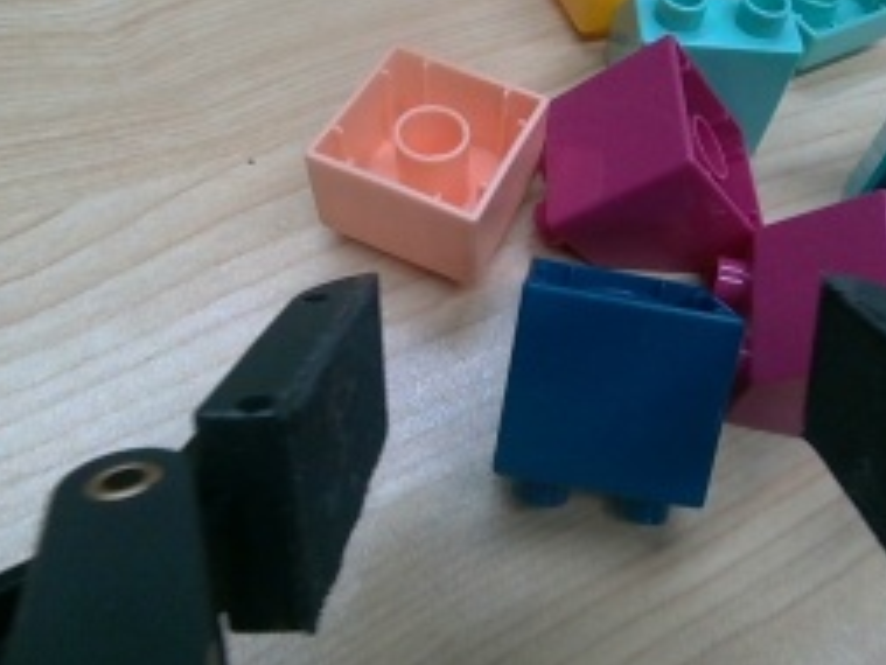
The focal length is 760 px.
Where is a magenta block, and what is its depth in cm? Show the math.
Pixel: (646, 208)
Edges: (583, 81), (691, 270)
Span in pixels = sqrt((691 - 583)^2 + (270 - 81)^2) = 218 px
Physical span: about 4.1 cm
Depth = focal length * physical span / span in pixels = 760 * 4.1 / 218 = 14.3 cm
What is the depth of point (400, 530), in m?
0.118
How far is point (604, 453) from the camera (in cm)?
9.5
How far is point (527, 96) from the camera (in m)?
0.137
